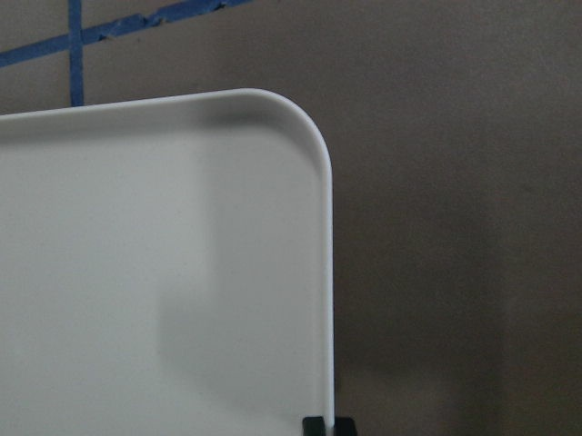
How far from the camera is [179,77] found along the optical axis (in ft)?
0.750

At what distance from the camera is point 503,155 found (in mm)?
175

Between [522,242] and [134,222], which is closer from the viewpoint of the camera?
[522,242]

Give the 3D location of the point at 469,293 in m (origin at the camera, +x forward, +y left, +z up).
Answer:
(0.177, -0.075, -0.033)

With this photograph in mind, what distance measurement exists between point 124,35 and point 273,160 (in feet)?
0.414

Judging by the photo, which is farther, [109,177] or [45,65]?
[45,65]

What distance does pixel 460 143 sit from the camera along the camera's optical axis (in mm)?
181

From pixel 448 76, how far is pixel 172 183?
0.136m

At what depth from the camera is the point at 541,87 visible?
17.2 centimetres

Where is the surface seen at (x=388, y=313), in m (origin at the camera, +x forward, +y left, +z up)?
(0.186, -0.043, -0.043)

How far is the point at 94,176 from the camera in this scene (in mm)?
217

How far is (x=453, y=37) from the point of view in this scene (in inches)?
7.24

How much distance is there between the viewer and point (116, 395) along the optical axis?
205 millimetres

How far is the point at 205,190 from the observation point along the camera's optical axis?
20.1cm

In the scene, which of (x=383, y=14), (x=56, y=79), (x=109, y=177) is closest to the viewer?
(x=383, y=14)

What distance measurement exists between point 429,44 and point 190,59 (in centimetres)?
12.3

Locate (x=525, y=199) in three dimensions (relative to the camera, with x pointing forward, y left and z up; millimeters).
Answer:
(172, -95, 7)

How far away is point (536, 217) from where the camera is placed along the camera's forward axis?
170 millimetres

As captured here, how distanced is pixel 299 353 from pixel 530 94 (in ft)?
0.481

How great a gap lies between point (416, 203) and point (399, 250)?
2.2cm

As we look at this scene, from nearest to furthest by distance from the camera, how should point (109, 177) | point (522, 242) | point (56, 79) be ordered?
point (522, 242) < point (109, 177) < point (56, 79)

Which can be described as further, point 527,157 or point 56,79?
point 56,79

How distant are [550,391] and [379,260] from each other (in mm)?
84
